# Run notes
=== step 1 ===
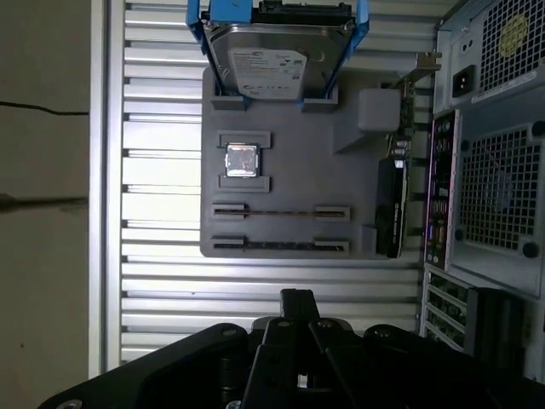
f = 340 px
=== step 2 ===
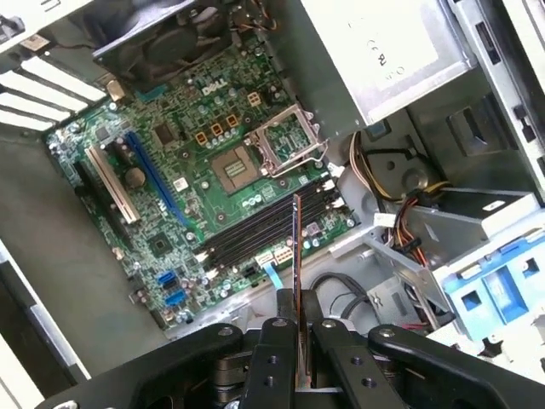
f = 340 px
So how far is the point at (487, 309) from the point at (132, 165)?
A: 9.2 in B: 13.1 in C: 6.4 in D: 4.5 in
B
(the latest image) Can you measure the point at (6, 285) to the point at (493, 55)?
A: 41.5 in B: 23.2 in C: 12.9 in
C
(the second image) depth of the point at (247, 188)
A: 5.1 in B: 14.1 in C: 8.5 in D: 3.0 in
B
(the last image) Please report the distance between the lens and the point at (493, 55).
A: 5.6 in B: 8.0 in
B
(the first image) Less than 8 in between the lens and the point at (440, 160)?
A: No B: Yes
A
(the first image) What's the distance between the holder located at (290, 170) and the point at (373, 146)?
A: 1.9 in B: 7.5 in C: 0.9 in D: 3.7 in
D
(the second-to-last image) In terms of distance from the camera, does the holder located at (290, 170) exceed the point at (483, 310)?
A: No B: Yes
B
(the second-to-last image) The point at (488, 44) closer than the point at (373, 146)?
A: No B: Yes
B
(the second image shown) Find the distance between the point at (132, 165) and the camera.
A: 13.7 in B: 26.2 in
A
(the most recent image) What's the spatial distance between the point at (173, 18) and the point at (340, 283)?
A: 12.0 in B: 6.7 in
A
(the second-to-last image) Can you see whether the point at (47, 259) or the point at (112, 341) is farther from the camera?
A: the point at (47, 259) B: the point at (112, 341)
A
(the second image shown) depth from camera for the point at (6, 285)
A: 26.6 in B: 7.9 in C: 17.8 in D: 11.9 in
B
